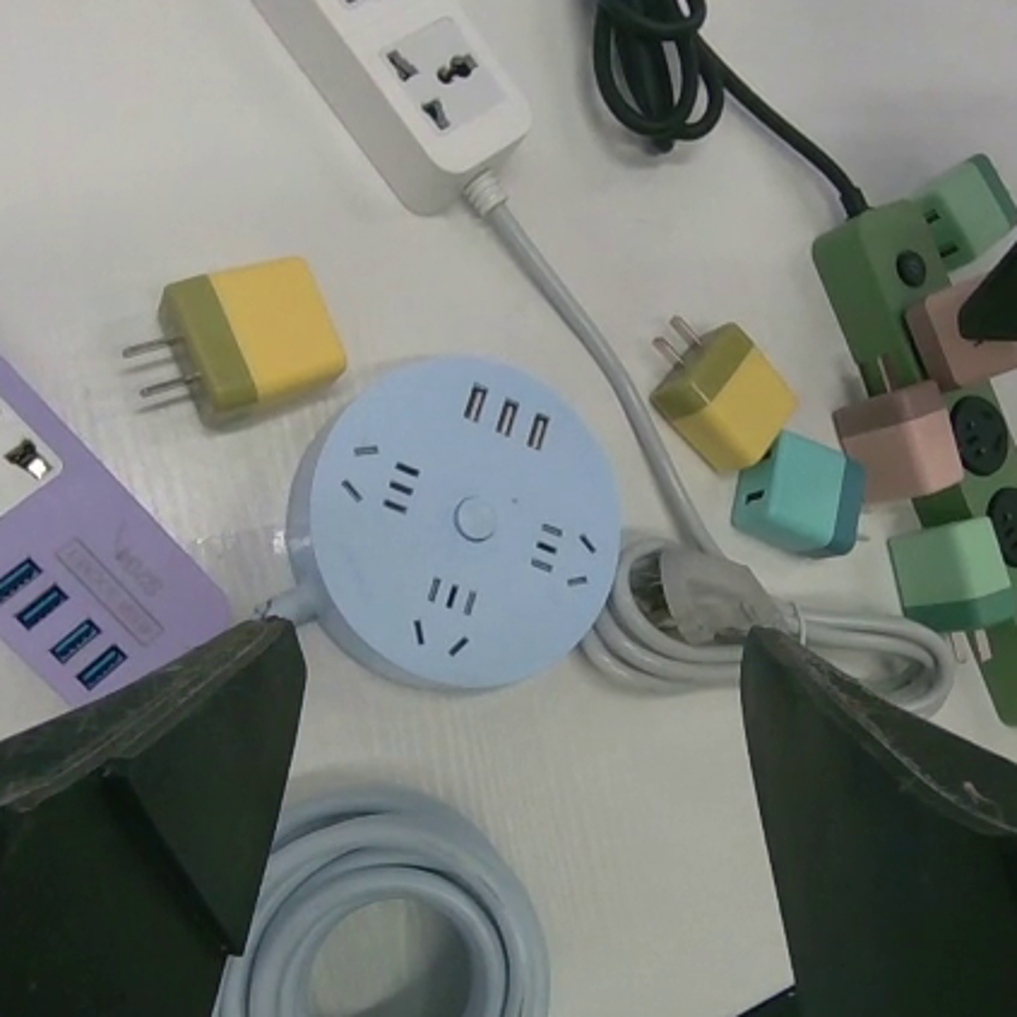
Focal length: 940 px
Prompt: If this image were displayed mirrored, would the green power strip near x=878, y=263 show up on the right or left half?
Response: left

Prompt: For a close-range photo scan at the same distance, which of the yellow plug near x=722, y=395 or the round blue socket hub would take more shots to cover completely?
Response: the round blue socket hub

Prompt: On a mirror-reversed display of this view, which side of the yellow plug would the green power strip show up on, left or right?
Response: left

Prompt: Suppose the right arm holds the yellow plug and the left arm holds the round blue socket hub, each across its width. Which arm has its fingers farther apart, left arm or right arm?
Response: left arm

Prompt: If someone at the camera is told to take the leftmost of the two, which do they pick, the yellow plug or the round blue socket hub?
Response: the round blue socket hub

